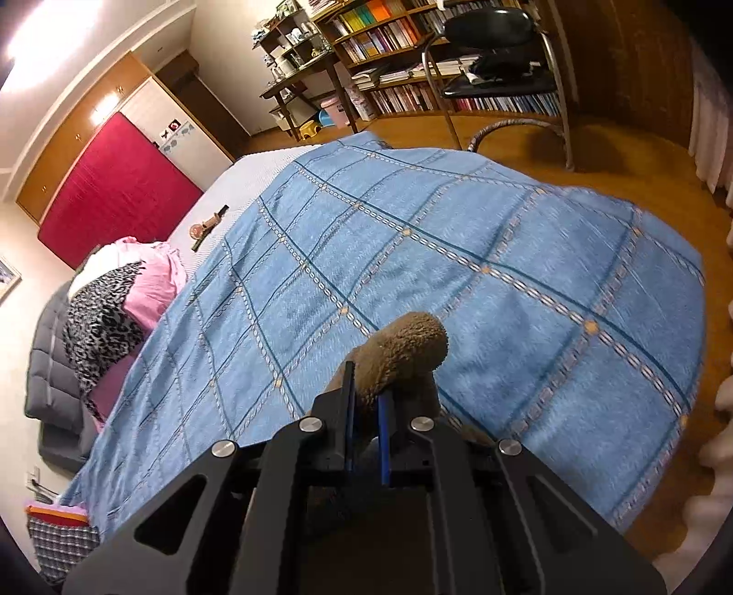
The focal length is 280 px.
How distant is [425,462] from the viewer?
0.215ft

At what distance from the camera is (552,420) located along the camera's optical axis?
16.4cm

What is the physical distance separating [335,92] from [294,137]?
0.743m

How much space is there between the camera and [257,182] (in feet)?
4.573

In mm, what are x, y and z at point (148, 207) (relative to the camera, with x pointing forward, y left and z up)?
(2368, 2428, 1046)

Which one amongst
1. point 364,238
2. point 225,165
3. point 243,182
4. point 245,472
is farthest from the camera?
point 225,165

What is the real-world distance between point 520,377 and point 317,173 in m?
0.545

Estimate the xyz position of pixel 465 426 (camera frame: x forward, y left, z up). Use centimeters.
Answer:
(20.2, -8.3, -10.2)

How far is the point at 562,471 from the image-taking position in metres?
0.138

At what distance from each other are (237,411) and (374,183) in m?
0.429

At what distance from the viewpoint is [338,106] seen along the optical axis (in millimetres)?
2165

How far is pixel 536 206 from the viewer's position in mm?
249

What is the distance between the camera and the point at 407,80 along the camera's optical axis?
1.526 meters

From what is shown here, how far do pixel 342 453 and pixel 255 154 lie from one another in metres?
2.335

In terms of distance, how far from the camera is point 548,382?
17.7 cm

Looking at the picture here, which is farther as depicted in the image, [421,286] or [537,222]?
[421,286]

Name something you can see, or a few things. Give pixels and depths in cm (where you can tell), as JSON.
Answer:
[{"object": "black chair", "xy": [499, 55]}, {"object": "bedspread", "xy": [458, 256], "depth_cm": 29.4}, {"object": "brown fleece pants", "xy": [403, 352]}]

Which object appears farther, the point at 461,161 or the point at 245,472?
the point at 461,161
